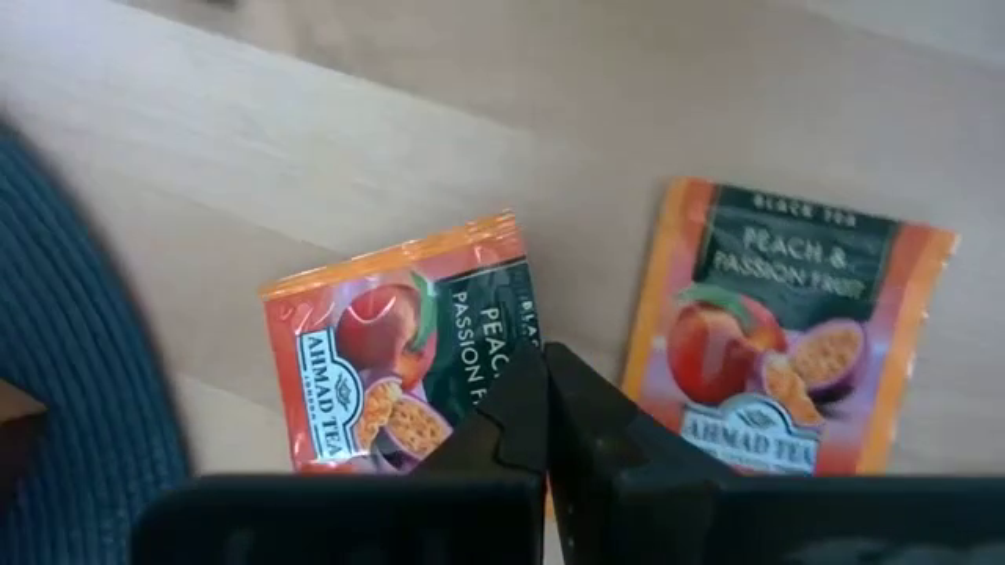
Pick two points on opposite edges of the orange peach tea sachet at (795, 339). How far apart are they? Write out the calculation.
Physical size ≈ 5.8 cm
Endpoints: (639, 306), (911, 364)
Size in the image = √((911 − 639)² + (364 − 306)²) = 278 px
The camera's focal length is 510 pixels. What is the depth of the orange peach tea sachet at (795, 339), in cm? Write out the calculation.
Depth = focal length × physical size ÷ size in the image = 510 × 5.8 ÷ 278 = 10.6 cm
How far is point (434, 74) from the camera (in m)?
0.123
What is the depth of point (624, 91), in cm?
11.7
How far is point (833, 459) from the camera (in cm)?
11.1
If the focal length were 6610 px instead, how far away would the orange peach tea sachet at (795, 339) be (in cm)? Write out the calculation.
Depth = focal length × physical size ÷ size in the image = 6610 × 5.8 ÷ 278 = 137.9 cm
